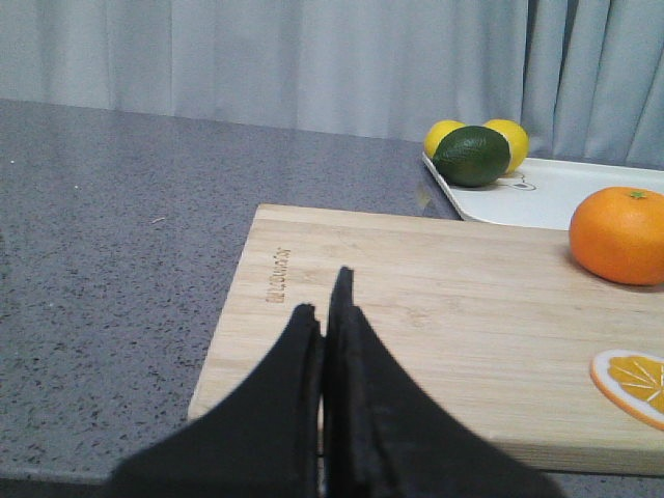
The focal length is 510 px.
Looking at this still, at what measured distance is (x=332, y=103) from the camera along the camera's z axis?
76.1 centimetres

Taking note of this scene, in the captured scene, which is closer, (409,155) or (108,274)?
(108,274)

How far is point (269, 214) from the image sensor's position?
39.7 cm

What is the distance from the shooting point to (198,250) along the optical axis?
363mm

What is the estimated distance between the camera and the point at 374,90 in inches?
29.73

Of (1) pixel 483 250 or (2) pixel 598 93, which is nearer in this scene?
(1) pixel 483 250

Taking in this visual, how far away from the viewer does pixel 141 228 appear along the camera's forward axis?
15.26 inches

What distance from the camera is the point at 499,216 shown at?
0.491 meters

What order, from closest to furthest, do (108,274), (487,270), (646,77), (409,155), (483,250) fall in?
(108,274), (487,270), (483,250), (409,155), (646,77)

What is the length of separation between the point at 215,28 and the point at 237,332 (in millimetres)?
580

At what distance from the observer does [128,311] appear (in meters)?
0.284

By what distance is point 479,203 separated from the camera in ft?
1.702

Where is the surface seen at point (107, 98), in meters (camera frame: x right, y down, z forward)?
(-0.331, -0.188, 0.752)

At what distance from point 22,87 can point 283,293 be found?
66.8 cm

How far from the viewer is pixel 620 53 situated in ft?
2.429

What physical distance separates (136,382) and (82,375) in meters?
0.025

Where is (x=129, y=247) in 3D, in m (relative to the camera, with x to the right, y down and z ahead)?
(-0.142, 0.015, 0.356)

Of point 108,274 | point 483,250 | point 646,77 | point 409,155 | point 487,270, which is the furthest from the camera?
point 646,77

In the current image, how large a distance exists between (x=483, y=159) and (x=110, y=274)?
0.382 m

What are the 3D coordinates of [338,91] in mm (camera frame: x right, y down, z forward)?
(9, -199, 755)

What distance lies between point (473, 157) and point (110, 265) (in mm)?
370

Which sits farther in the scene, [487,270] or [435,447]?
[487,270]

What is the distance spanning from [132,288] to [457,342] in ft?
0.624
